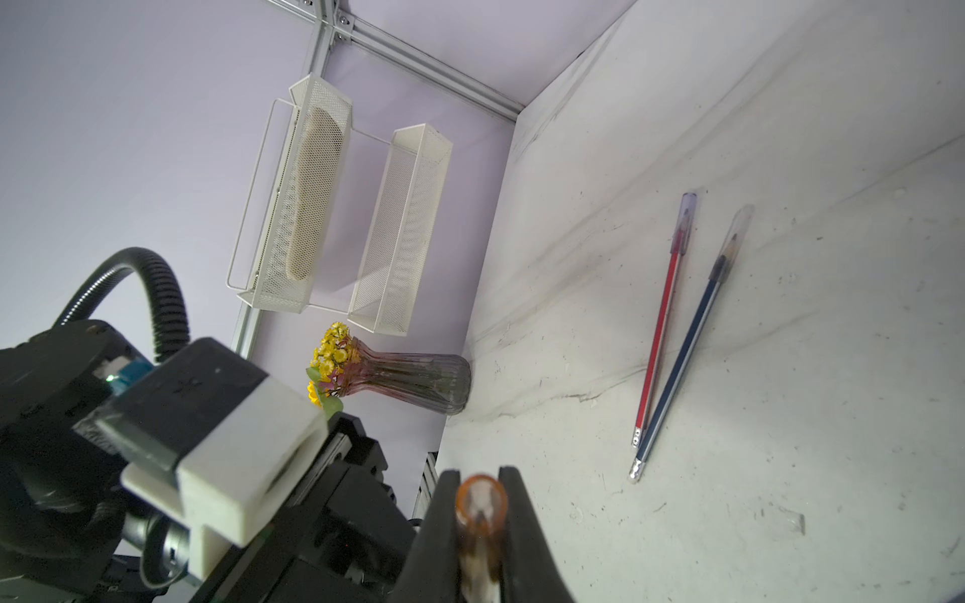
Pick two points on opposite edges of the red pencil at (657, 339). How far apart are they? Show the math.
True size: about 19.4 cm
Edge pixels: (634, 446), (690, 193)
Apparent size = sqrt((690 - 634)^2 + (446 - 193)^2) = 259 px
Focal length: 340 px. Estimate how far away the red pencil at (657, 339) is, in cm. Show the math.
Depth = focal length * true size / apparent size = 340 * 19.4 / 259 = 25.5 cm
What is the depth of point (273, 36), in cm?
59.2
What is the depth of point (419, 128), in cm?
54.5
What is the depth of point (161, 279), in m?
0.130
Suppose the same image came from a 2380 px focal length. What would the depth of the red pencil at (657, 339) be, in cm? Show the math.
Depth = focal length * true size / apparent size = 2380 * 19.4 / 259 = 178.3 cm
